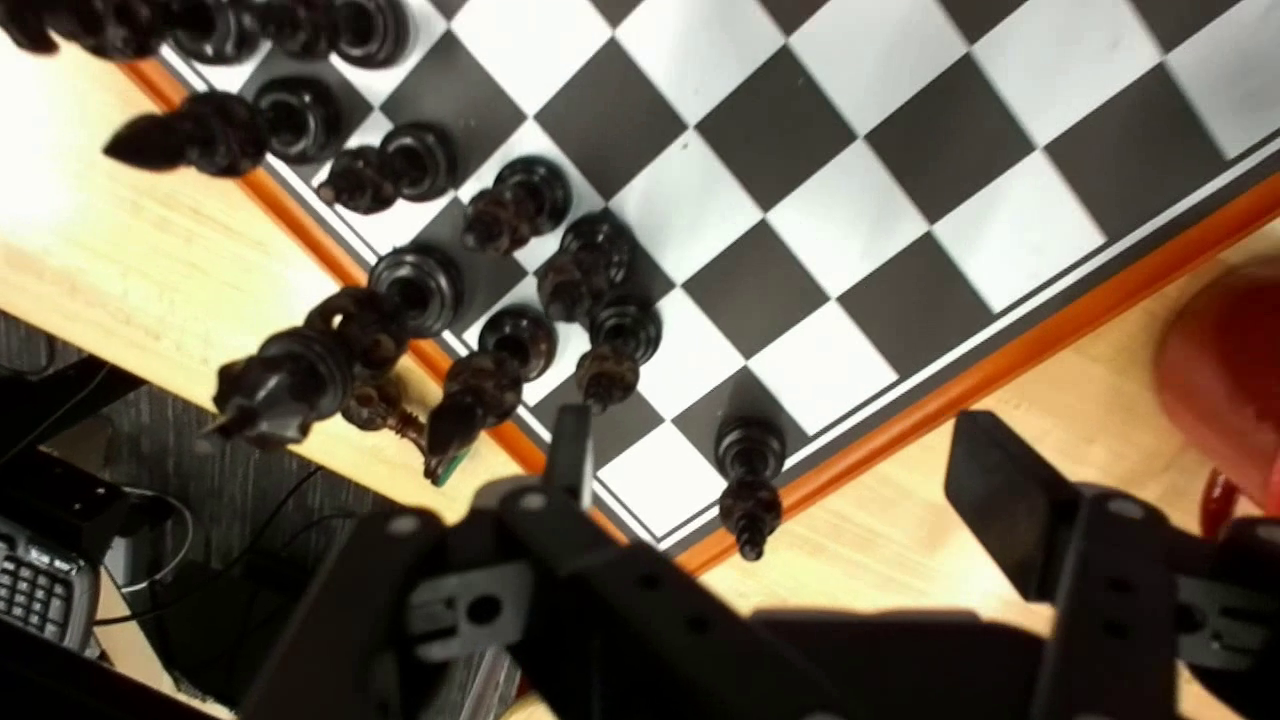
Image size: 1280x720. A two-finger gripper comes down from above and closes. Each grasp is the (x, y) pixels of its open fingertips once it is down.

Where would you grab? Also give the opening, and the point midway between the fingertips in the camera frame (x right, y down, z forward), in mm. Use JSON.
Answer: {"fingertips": [[507, 157], [514, 268]], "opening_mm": 36, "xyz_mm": [-42, -48, 236]}

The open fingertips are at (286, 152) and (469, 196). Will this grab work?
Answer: Yes

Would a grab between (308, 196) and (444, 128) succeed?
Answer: Yes

